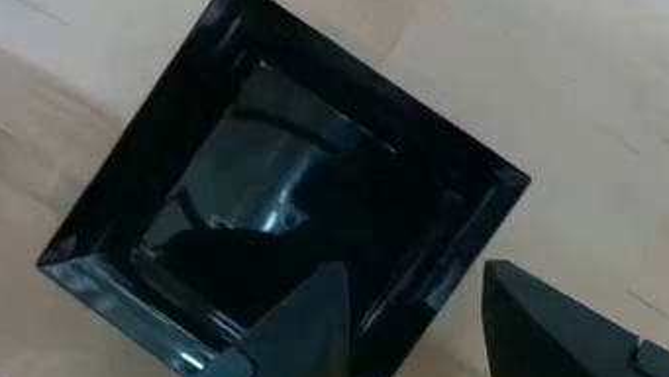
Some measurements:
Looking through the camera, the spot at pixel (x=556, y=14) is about 119 millimetres away.
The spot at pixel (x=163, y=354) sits 120 millimetres from the camera.
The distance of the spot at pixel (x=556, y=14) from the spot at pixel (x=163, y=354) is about 98 millimetres.
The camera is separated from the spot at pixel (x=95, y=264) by 121 millimetres.
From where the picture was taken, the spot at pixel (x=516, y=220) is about 120 millimetres away.
